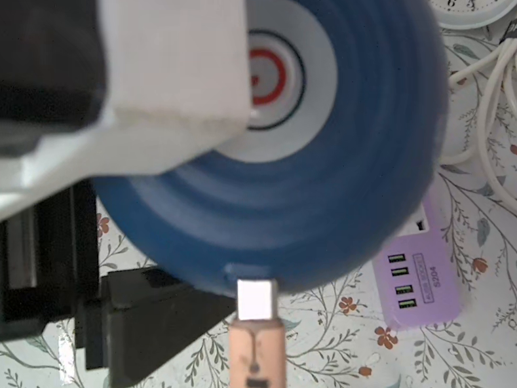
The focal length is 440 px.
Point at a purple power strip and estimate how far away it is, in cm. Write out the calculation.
Pixel: (415, 271)
Edges: (375, 275), (449, 253)
Size in the image = sqrt((449 - 375)^2 + (275 - 253)^2) = 77 px
Actual size ≈ 5.6 cm
Distance = focal length * actual size / size in the image = 440 * 5.6 / 77 = 32.0 cm
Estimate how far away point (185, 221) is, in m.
0.081
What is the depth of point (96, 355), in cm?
12.0
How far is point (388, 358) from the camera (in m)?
0.335
